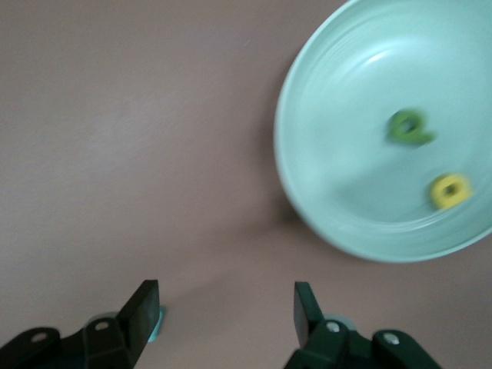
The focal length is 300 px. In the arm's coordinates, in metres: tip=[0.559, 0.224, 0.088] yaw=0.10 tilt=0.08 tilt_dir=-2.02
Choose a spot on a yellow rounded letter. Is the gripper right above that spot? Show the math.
Yellow rounded letter: pixel (448, 191)
Where the gripper would land: (238, 235)
Error right in the picture ~ 0.171 m
Error up in the picture ~ 0.038 m
Picture right, in the arm's axes = (cos(yaw), sin(yaw)) = (cos(0.10), sin(0.10)) = (0.995, 0.100)
Picture up, in the arm's axes = (-sin(yaw), cos(yaw)) = (-0.100, 0.995)
Move = error right * picture right + error up * picture up = 0.171 * (0.995, 0.100) + 0.038 * (-0.100, 0.995) = (0.166, 0.055) m
Goal = tip + move = (0.559, 0.224) + (0.166, 0.055) = (0.725, 0.279) m
Distance to move = sqrt(0.166**2 + 0.055**2) = 0.175 m
Lined up (within 0.02 m)? 0.175 >= 0.02, so no
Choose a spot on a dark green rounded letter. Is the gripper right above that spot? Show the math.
Dark green rounded letter: pixel (410, 127)
Where the gripper would land: (238, 235)
Error right in the picture ~ 0.135 m
Error up in the picture ~ 0.089 m
Picture right, in the arm's axes = (cos(yaw), sin(yaw)) = (cos(0.10), sin(0.10)) = (0.995, 0.100)
Picture up, in the arm's axes = (-sin(yaw), cos(yaw)) = (-0.100, 0.995)
Move = error right * picture right + error up * picture up = 0.135 * (0.995, 0.100) + 0.089 * (-0.100, 0.995) = (0.125, 0.102) m
Goal = tip + move = (0.559, 0.224) + (0.125, 0.102) = (0.684, 0.326) m
Distance to move = sqrt(0.125**2 + 0.102**2) = 0.161 m
Lined up (within 0.02 m)? 0.161 >= 0.02, so no
